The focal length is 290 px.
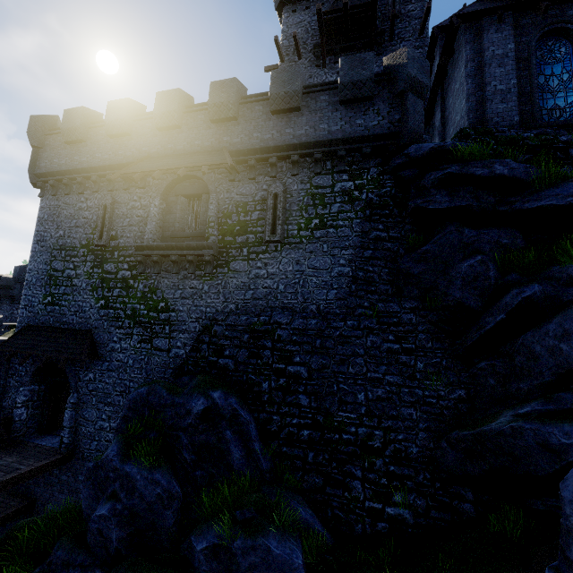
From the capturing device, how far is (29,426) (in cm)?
1465

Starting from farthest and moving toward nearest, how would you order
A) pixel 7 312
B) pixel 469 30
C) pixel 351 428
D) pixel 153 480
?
1. pixel 7 312
2. pixel 469 30
3. pixel 351 428
4. pixel 153 480

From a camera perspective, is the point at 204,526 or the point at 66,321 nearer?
the point at 204,526

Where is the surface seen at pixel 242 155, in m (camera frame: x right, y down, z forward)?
(-2.02, -5.98, 13.05)

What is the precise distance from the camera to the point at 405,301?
10.2 meters

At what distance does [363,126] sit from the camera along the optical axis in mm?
11633

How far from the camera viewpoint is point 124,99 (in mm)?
14680

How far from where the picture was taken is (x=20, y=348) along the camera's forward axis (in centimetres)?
1417

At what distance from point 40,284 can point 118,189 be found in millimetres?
6686

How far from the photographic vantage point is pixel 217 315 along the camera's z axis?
40.6ft

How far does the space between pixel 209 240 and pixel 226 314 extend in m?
3.47

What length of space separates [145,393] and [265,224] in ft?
26.3

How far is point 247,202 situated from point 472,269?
9133 millimetres

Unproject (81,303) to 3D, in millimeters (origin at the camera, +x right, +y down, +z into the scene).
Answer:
(-10371, 840, 14523)

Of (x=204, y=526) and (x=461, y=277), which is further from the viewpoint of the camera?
(x=461, y=277)

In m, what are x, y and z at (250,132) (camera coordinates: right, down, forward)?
(-1.65, -6.97, 13.00)

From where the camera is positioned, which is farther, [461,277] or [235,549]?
[461,277]

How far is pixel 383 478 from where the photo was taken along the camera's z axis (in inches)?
350

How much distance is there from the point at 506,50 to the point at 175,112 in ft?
45.6

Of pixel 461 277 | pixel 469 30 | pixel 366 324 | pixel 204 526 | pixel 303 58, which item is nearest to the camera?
pixel 204 526

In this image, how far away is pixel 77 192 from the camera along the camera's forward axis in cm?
1580

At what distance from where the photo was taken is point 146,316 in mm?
13406

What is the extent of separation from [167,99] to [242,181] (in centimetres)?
567
